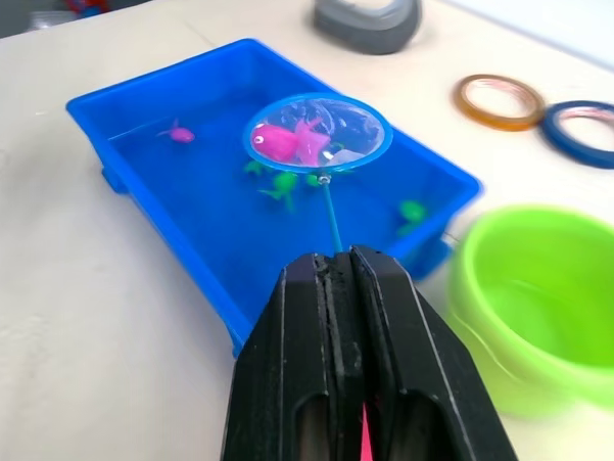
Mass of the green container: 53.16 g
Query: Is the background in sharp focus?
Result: No, the background is blurry, though the scene is brightly lit.
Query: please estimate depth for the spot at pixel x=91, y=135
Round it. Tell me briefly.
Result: Approximately 12 inches.
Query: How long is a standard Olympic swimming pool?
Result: An Olympic swimming pool is 50 metres long.
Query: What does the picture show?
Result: A black gripper holds a small blue scoop with a pink toy in it over a blue tray of small toys, with a green container and rolls of tape nearby.
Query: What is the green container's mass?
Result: 53.16 g
